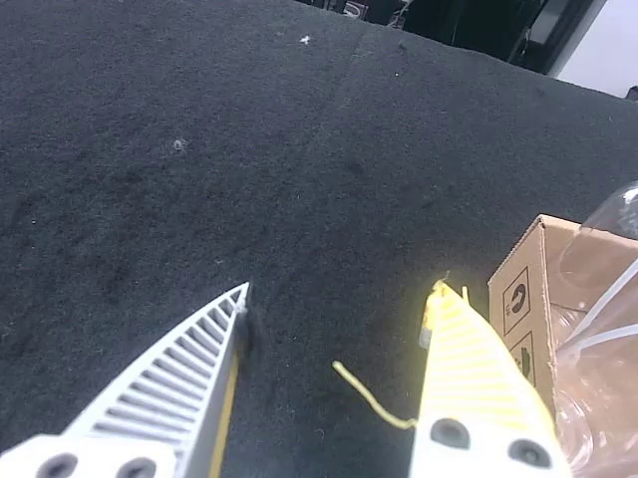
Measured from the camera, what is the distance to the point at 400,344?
0.678 feet

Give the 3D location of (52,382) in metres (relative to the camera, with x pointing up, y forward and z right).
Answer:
(-0.058, 0.178, -0.100)

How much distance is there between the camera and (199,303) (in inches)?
8.17

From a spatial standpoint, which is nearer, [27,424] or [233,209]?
[27,424]

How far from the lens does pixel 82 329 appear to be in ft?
0.635

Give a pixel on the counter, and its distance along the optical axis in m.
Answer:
(200,149), 0.275 m

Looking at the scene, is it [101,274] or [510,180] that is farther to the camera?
[510,180]

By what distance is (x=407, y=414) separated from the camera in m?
0.187

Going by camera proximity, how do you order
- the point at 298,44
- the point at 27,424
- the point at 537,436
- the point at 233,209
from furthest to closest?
1. the point at 298,44
2. the point at 233,209
3. the point at 27,424
4. the point at 537,436

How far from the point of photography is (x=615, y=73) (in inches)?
46.69

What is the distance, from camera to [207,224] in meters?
0.238

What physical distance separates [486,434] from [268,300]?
14.6 cm

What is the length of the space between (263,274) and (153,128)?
128 mm

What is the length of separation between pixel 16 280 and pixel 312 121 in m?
0.194

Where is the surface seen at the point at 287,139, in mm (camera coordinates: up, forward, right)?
(60, 291, -13)

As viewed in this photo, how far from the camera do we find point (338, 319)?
0.693 ft

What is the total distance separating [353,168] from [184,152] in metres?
0.102

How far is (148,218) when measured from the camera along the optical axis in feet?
0.773
